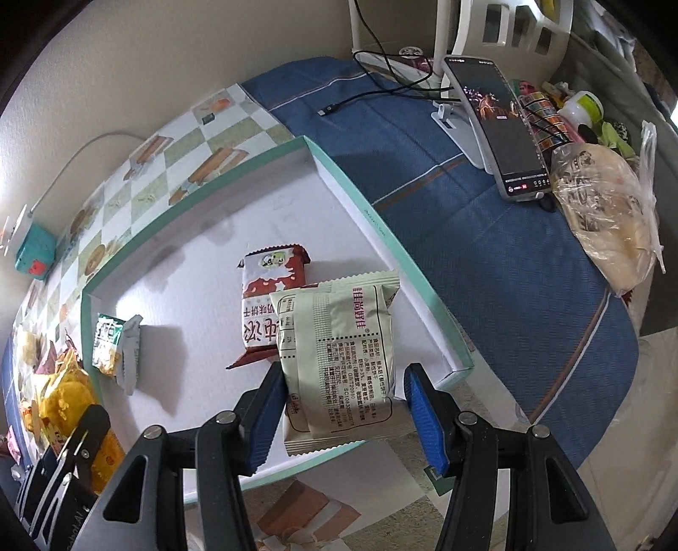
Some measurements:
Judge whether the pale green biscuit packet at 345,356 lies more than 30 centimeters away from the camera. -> No.
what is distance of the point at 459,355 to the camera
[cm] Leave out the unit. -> 14.6
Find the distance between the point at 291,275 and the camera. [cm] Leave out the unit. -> 16.0
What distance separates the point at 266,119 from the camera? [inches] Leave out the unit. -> 10.2
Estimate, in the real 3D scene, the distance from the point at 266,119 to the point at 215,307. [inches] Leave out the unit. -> 9.6
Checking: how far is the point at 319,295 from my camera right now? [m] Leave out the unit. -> 0.118
